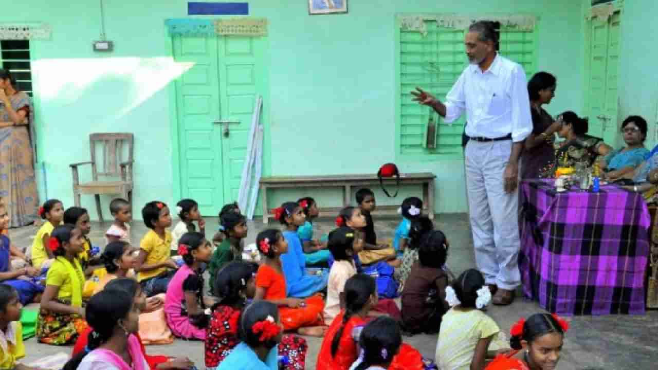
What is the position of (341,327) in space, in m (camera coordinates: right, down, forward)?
(0.07, 0.75, 3.68)

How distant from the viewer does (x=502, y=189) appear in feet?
16.8

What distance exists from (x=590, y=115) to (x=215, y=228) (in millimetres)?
4647

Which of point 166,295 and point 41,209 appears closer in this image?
point 166,295

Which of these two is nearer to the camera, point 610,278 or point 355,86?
point 610,278

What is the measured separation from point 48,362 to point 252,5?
544 centimetres

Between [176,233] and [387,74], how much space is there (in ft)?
12.0

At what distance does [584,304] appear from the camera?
4.89 meters

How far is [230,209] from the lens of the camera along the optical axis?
5754 mm

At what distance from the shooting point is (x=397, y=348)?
310cm

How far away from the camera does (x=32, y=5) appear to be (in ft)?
27.8

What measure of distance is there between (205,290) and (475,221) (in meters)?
2.32

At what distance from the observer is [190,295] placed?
4.57 meters

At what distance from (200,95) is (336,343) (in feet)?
18.3

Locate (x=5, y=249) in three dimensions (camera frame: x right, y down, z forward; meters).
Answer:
(-2.52, 0.50, 5.44)

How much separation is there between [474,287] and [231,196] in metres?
5.45

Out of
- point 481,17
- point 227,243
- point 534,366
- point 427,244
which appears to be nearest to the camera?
point 534,366

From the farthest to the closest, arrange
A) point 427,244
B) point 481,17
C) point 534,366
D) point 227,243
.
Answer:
point 481,17, point 227,243, point 427,244, point 534,366

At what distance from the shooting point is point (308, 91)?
870 centimetres

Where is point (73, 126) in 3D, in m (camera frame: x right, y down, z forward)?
(-3.20, -0.74, 8.70)

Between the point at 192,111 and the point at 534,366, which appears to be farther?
the point at 192,111

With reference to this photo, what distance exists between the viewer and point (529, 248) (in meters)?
5.25

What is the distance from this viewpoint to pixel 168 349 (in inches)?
181
